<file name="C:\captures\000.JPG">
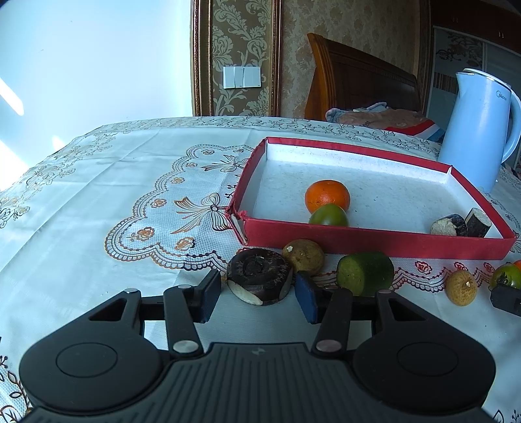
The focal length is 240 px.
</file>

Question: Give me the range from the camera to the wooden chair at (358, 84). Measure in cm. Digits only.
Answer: 123.4

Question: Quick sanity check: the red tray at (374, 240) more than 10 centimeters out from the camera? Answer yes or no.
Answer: Yes.

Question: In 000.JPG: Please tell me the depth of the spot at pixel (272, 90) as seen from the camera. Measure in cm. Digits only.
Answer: 97.9

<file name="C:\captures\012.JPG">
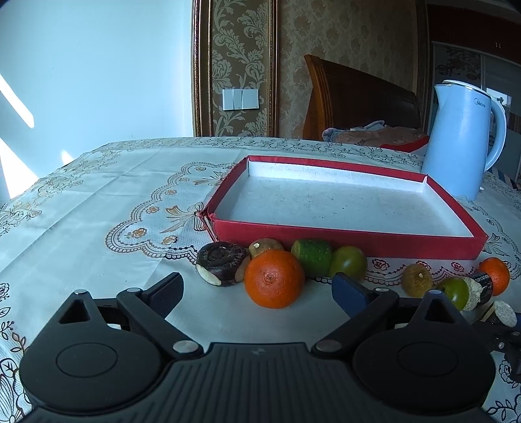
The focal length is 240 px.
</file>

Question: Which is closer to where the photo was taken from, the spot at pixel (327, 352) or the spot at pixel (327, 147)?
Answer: spot at pixel (327, 352)

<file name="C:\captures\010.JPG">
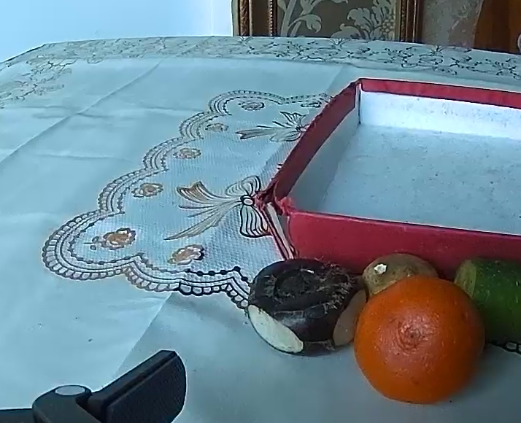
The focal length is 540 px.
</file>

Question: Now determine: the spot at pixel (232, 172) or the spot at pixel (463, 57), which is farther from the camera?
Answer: spot at pixel (463, 57)

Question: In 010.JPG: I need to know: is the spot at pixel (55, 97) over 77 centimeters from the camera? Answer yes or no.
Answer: No.

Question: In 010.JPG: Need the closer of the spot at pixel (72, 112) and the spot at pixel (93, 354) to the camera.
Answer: spot at pixel (93, 354)

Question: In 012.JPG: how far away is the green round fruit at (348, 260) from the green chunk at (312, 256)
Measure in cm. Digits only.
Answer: 3.0

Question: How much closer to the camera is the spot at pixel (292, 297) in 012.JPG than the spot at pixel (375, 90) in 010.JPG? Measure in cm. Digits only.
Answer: 21.6

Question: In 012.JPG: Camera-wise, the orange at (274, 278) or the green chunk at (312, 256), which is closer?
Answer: orange

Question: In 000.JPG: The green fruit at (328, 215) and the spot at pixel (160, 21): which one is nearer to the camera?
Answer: green fruit at (328, 215)

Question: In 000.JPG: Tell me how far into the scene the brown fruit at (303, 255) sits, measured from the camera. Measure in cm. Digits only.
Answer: 16.7

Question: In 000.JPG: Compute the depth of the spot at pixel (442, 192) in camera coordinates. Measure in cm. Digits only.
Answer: 29.7

